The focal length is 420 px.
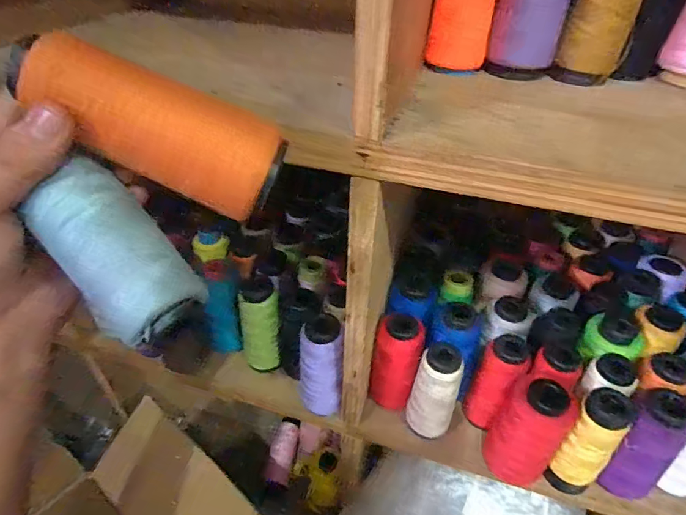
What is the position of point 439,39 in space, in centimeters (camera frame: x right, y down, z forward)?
(7.4, -16.7, 32.2)

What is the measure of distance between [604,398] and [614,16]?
0.936 ft

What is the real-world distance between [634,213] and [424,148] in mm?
110

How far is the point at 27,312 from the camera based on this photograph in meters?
0.211

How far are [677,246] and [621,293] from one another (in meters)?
0.160

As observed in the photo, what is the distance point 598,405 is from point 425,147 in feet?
0.863

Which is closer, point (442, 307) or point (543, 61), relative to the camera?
point (543, 61)

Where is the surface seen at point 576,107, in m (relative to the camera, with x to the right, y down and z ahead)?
(0.158, -0.102, 0.285)

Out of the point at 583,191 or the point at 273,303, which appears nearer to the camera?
the point at 583,191

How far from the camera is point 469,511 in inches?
18.31

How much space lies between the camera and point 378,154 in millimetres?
236

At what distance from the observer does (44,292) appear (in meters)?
0.217

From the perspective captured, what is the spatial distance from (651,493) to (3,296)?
51.9 cm

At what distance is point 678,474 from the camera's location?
1.223 feet

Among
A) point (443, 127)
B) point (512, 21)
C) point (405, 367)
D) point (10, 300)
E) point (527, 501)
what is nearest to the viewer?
point (10, 300)

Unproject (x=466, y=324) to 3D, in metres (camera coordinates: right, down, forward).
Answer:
(0.120, 0.065, 0.410)

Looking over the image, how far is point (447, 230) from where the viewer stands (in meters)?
0.464

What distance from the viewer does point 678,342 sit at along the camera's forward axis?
39.5 cm

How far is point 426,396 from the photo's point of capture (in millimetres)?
388

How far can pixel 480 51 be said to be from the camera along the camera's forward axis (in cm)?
32.4

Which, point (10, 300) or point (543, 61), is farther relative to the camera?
point (543, 61)

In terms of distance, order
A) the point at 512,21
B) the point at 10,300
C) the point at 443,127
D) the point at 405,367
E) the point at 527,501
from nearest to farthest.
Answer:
the point at 10,300
the point at 443,127
the point at 512,21
the point at 405,367
the point at 527,501

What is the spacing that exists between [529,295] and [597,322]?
2.57 inches
